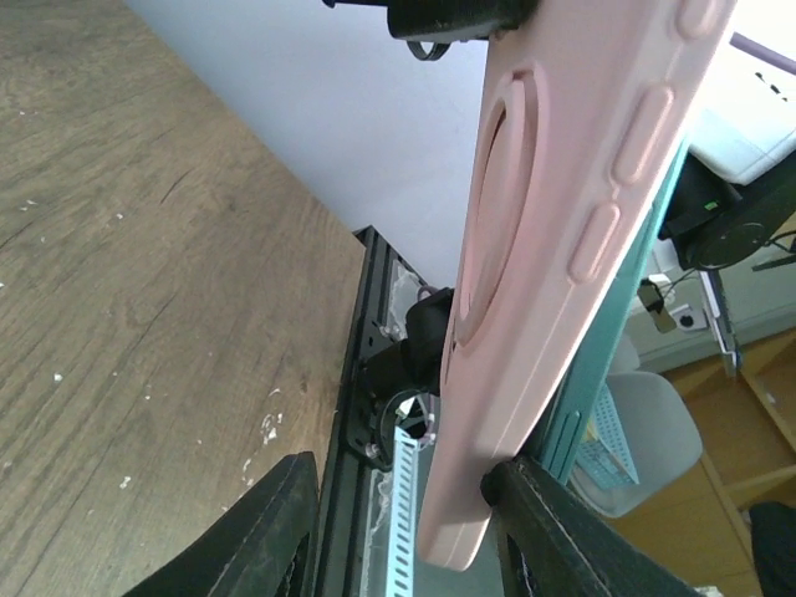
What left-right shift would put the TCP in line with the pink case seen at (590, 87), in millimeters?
24 mm right

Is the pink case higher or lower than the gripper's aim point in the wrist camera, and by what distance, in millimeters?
70 mm up

